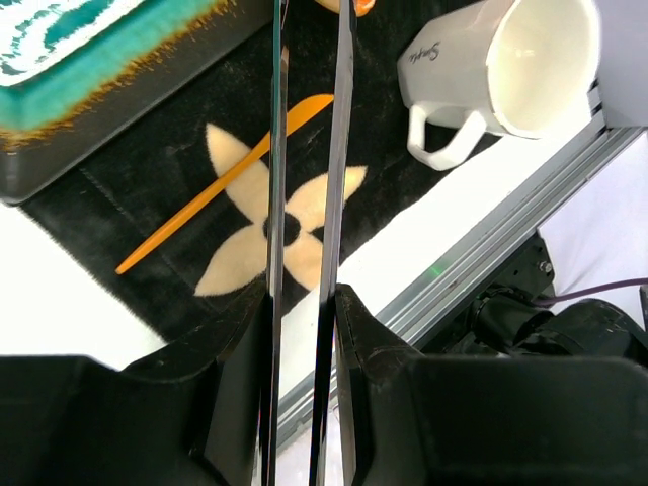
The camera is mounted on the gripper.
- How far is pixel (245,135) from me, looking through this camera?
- 268 mm
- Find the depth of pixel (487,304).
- 414 mm
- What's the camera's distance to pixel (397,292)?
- 384 mm
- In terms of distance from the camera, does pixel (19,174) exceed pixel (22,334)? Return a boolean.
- False
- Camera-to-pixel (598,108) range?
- 451 mm
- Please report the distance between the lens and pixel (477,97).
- 226 mm
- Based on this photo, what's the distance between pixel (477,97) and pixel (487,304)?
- 253 mm
